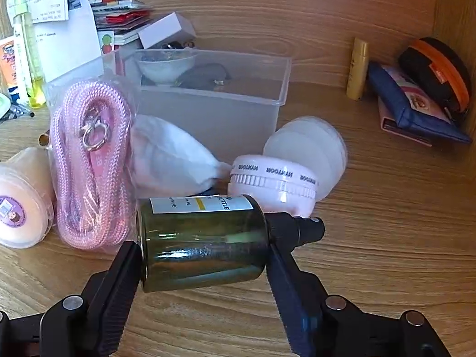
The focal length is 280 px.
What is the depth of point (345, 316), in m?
0.066
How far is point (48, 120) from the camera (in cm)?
37.6
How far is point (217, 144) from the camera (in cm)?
24.8
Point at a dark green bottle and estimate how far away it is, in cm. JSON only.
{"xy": [202, 243], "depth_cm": 10.3}
